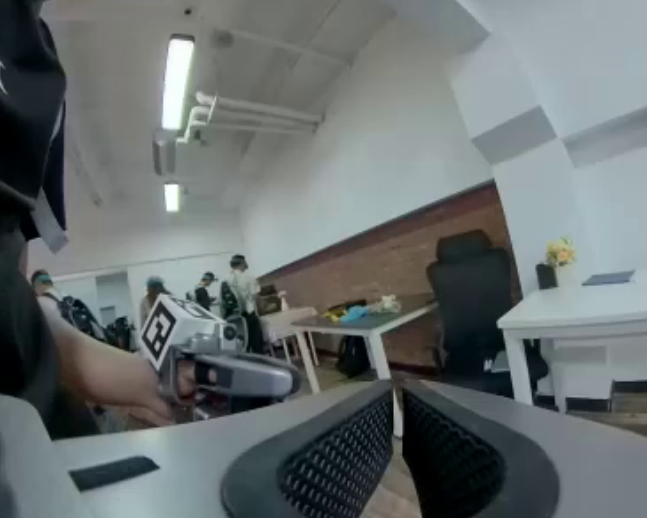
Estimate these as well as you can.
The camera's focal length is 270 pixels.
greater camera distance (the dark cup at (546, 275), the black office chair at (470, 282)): The black office chair.
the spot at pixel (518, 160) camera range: 110 cm.
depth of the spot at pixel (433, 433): 8 cm.
